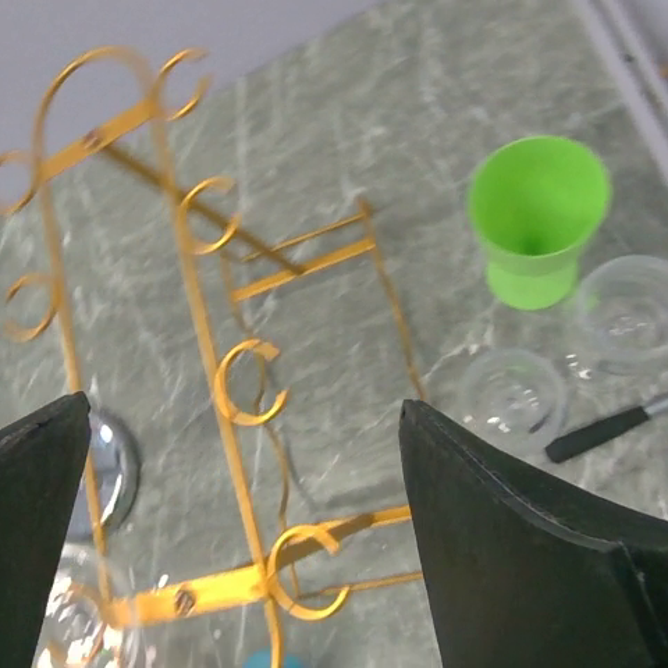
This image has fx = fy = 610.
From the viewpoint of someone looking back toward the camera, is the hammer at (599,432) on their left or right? left
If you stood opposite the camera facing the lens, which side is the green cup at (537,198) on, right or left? left
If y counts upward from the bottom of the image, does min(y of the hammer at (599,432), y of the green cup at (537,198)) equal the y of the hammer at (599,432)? yes
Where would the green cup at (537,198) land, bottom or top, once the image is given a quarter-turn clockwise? bottom
